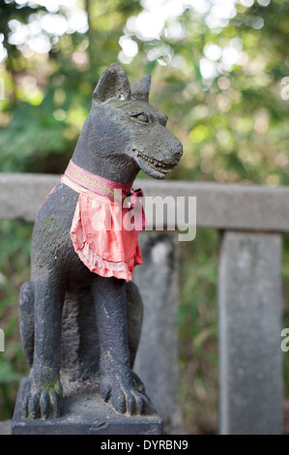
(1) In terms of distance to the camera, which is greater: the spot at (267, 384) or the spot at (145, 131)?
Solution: The spot at (267, 384)
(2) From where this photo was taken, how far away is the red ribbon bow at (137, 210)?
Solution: Approx. 1.21 m
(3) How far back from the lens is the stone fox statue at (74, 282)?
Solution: Approx. 1.20 m
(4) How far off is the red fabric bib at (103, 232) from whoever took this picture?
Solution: Approx. 1.14 m
